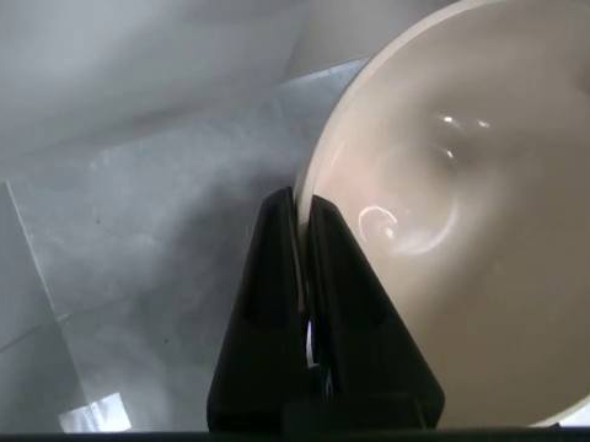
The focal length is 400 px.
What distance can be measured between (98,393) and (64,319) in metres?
0.148

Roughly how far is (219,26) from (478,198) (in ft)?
0.661

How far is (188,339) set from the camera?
2.294 feet

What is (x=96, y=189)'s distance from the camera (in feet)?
2.125

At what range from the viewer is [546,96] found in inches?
6.09

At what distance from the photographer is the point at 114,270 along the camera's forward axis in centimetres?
66.7

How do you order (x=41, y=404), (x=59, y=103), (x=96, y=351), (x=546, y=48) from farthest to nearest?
(x=96, y=351) → (x=41, y=404) → (x=59, y=103) → (x=546, y=48)

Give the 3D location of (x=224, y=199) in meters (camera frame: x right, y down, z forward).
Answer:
(-0.124, -0.038, 0.686)

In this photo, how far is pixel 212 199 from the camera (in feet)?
2.238

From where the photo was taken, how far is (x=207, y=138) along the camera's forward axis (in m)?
0.673

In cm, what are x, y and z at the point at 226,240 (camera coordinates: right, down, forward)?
(-12.1, 3.3, 69.3)

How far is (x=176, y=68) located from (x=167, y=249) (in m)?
0.419

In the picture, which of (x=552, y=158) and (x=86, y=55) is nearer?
(x=552, y=158)

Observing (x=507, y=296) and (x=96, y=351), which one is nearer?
(x=507, y=296)

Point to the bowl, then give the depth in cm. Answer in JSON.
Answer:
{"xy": [492, 221], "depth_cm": 18.1}

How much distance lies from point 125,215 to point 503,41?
63.6 centimetres

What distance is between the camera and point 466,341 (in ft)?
0.554

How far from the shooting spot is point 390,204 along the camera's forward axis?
0.174m
